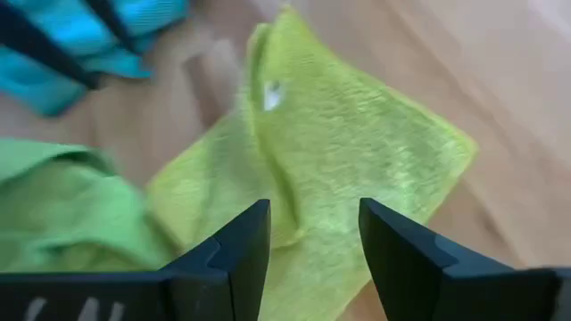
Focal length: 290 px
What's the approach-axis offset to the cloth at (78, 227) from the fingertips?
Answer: Around 5.9 cm.
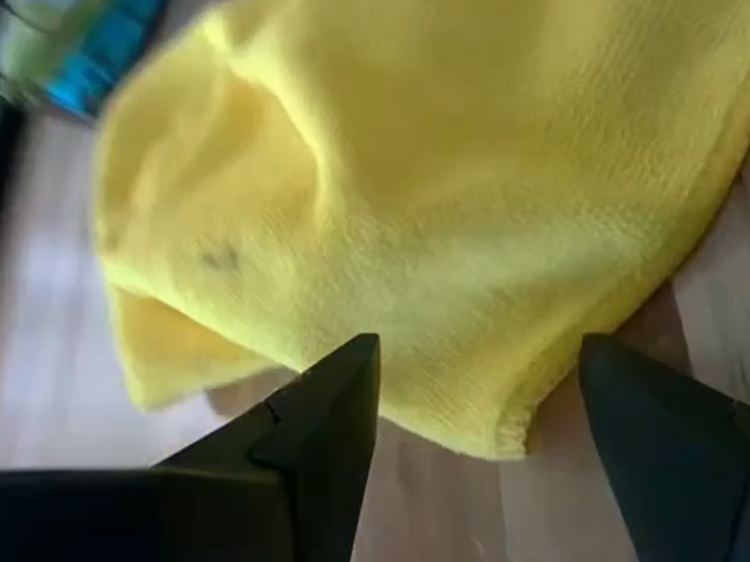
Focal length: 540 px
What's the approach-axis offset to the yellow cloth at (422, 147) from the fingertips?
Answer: Around 4.5 cm.
